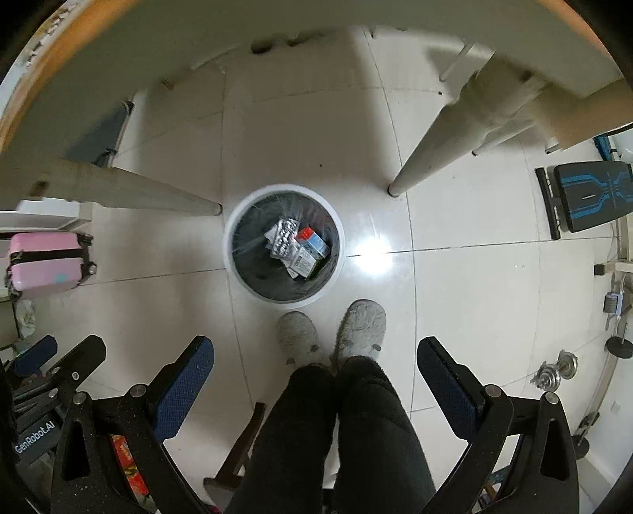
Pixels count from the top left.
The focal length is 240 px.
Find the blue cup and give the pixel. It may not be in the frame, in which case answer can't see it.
can't see it
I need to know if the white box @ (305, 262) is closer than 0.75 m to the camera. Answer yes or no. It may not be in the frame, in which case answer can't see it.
Yes.
